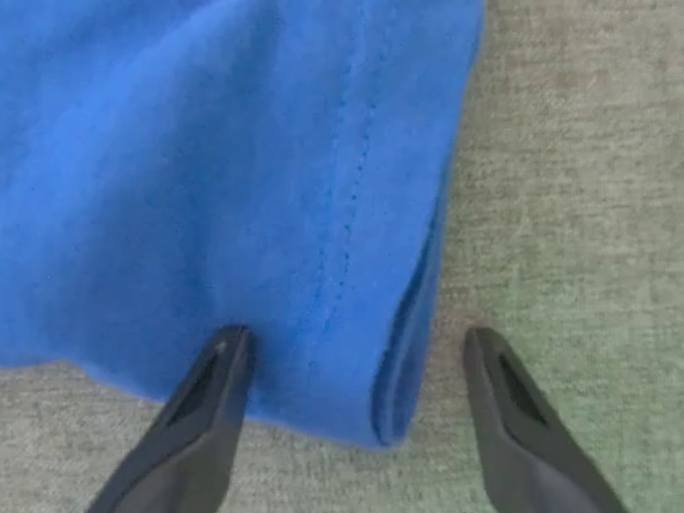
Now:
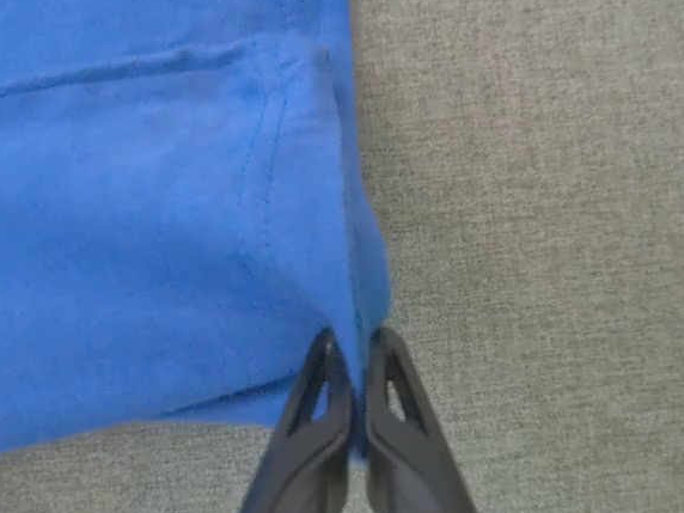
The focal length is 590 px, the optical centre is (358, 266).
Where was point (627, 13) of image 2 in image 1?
out of view
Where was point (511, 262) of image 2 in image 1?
out of view
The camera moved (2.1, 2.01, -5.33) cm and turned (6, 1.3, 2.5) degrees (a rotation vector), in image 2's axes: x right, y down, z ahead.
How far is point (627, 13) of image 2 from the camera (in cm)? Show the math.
In image 1: out of view, so can't triangulate
Estimated depth ≈ 16.0 cm
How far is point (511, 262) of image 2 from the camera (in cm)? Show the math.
In image 1: out of view, so can't triangulate
Estimated depth ≈ 15.1 cm
